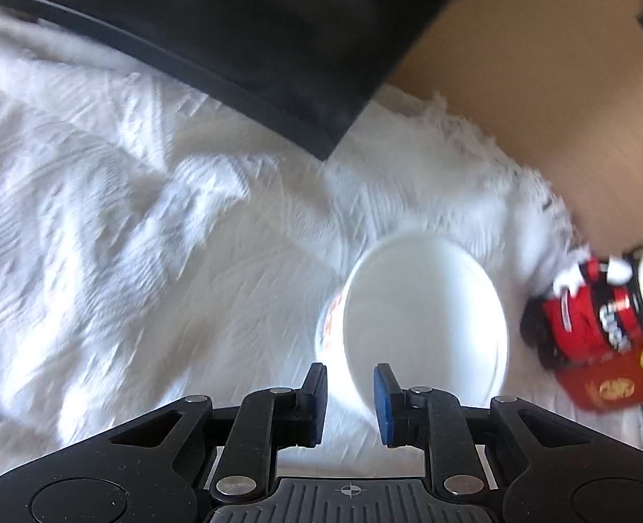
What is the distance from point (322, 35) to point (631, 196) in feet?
1.19

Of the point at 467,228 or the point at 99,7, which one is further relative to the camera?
the point at 467,228

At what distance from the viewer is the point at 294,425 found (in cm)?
9.4

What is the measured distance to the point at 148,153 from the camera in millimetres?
227

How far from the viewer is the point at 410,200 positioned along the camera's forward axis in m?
0.33

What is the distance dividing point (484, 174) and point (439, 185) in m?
0.04

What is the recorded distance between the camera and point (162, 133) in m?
0.22

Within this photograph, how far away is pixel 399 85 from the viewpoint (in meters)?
0.33

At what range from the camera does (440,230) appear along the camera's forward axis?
1.121 ft

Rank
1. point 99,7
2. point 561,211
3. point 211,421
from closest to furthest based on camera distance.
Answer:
point 211,421, point 99,7, point 561,211

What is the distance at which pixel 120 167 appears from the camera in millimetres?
220

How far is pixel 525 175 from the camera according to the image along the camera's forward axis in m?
0.34

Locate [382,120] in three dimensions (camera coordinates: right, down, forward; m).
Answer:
(0.047, -0.112, 0.288)

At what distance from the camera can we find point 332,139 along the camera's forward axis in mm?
240

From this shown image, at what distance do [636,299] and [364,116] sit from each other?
1.016 feet

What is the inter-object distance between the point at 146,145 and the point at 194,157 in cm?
3.4

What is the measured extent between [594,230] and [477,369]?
254mm

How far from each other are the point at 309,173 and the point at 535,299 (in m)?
0.32

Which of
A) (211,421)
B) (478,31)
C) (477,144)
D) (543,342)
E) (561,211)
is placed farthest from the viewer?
(543,342)

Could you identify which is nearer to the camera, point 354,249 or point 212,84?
point 212,84

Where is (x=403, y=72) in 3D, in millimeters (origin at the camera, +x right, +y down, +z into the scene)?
(72, -174, 318)

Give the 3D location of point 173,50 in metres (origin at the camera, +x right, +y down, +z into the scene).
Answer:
(-0.100, -0.139, 0.213)
